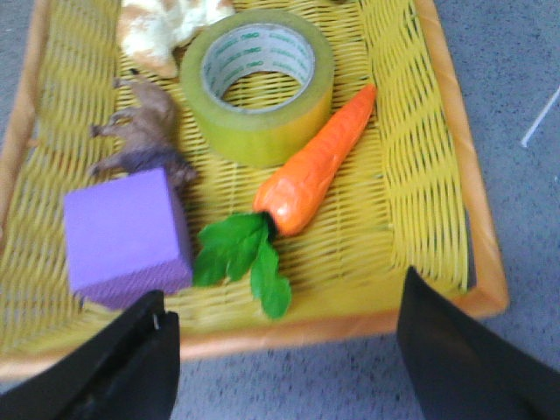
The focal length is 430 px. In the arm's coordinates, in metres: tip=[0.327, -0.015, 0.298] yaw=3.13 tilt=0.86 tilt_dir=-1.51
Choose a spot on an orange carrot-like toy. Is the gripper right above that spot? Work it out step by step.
Orange carrot-like toy: pixel (236, 242)
Spot straight below the gripper: (314, 384)
Offset right in the image ≈ -0.044 m
Offset up in the image ≈ 0.082 m
Image right, in the arm's axes = (cos(yaw), sin(yaw)) = (cos(3.13), sin(3.13)) = (-1.000, 0.012)
Image up, in the arm's axes = (-sin(yaw), cos(yaw)) = (-0.012, -1.000)
Move = offset right × image right + offset up × image up = -0.044 × (-1.000, 0.012) + 0.082 × (-0.012, -1.000) = (0.043, -0.083) m
Target = tip + move = (0.327, -0.015) + (0.043, -0.083) = (0.370, -0.098) m
Distance to move = √(0.043² + (-0.083)²) = 0.093 m
Lined up (within 0.02 m)? 0.093 ≥ 0.02, so no
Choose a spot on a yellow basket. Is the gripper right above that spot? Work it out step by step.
Yellow basket: pixel (405, 192)
Spot straight below the gripper: (314, 384)
Offset right in the image ≈ 0.071 m
Offset up in the image ≈ 0.115 m
Image right, in the arm's axes = (cos(yaw), sin(yaw)) = (cos(3.13), sin(3.13)) = (-1.000, 0.012)
Image up, in the arm's axes = (-sin(yaw), cos(yaw)) = (-0.012, -1.000)
Move = offset right × image right + offset up × image up = 0.071 × (-1.000, 0.012) + 0.115 × (-0.012, -1.000) = (-0.072, -0.114) m
Target = tip + move = (0.327, -0.015) + (-0.072, -0.114) = (0.255, -0.129) m
Distance to move = √((-0.072)² + (-0.114)²) = 0.135 m
Lined up (within 0.02 m)? 0.135 ≥ 0.02, so no
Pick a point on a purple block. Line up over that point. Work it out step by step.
Purple block: pixel (127, 234)
Spot straight below the gripper: (314, 384)
Offset right in the image ≈ -0.098 m
Offset up in the image ≈ 0.074 m
Image right, in the arm's axes = (cos(yaw), sin(yaw)) = (cos(3.13), sin(3.13)) = (-1.000, 0.012)
Image up, in the arm's axes = (-sin(yaw), cos(yaw)) = (-0.012, -1.000)
Move = offset right × image right + offset up × image up = -0.098 × (-1.000, 0.012) + 0.074 × (-0.012, -1.000) = (0.097, -0.075) m
Target = tip + move = (0.327, -0.015) + (0.097, -0.075) = (0.424, -0.090) m
Distance to move = √(0.097² + (-0.075)²) = 0.123 m
Lined up to begin with (within 0.02 m)? 0.123 ≥ 0.02, so no
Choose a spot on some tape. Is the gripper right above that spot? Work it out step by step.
Tape: pixel (251, 41)
Spot straight below the gripper: (314, 384)
Offset right in the image ≈ -0.033 m
Offset up in the image ≈ 0.245 m
Image right, in the arm's axes = (cos(yaw), sin(yaw)) = (cos(3.13), sin(3.13)) = (-1.000, 0.012)
Image up, in the arm's axes = (-sin(yaw), cos(yaw)) = (-0.012, -1.000)
Move = offset right × image right + offset up × image up = -0.033 × (-1.000, 0.012) + 0.245 × (-0.012, -1.000) = (0.030, -0.245) m
Target = tip + move = (0.327, -0.015) + (0.030, -0.245) = (0.357, -0.260) m
Distance to move = √(0.030² + (-0.245)²) = 0.247 m
Lined up (within 0.02 m)? 0.247 ≥ 0.02, so no
